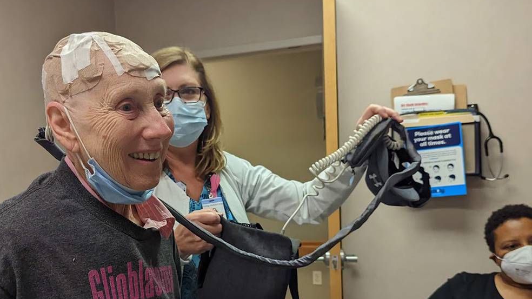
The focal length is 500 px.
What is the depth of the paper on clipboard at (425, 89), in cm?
198.5
